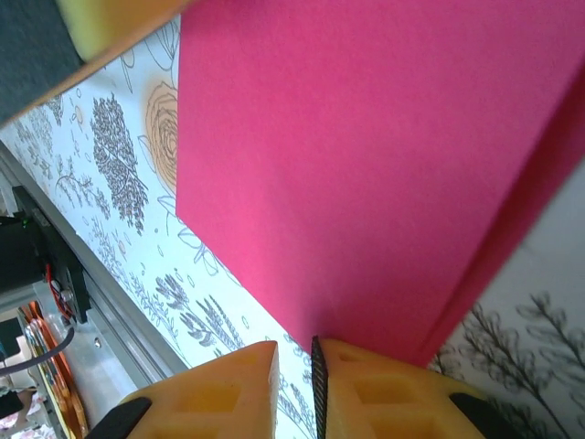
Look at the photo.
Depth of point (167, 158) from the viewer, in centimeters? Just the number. 12.5
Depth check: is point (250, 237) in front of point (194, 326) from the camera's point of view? yes
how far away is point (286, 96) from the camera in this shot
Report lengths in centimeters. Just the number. 7.6
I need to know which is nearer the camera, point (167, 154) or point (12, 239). point (167, 154)
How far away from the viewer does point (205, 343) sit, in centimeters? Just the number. 15.0
